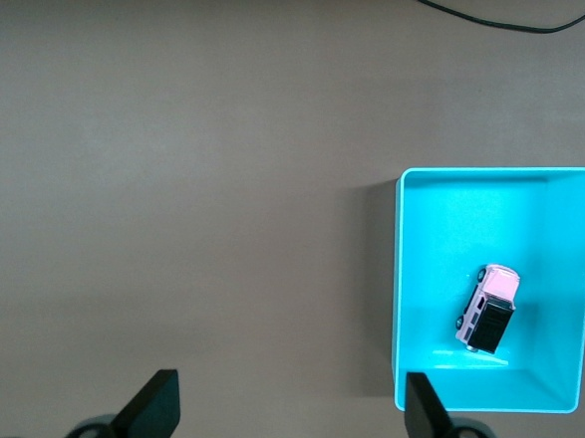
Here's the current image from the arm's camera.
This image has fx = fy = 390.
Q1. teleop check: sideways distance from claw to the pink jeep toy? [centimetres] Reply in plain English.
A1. 24.0 centimetres right, roughly.

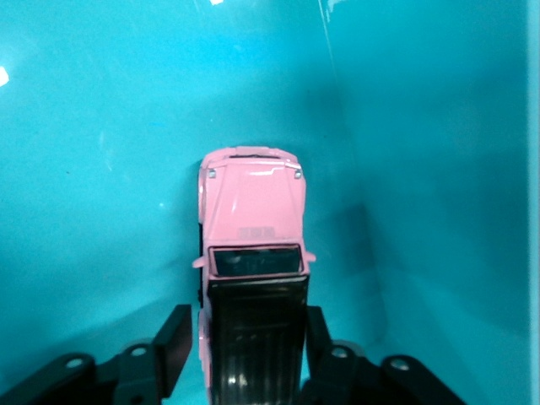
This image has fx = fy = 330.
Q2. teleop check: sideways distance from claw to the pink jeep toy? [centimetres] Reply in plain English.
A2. 0.3 centimetres right, roughly.

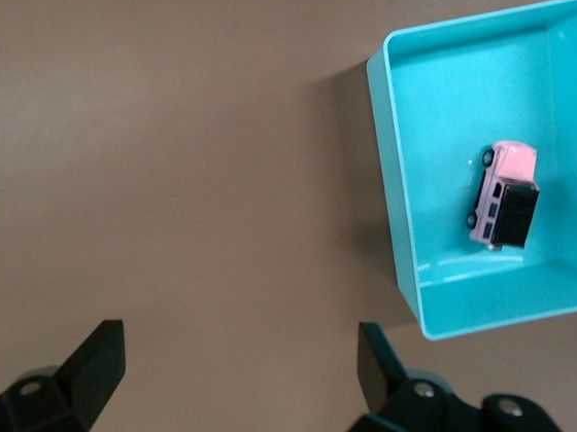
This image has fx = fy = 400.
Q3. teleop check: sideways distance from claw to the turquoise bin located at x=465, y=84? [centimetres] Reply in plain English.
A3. 24.3 centimetres right, roughly.

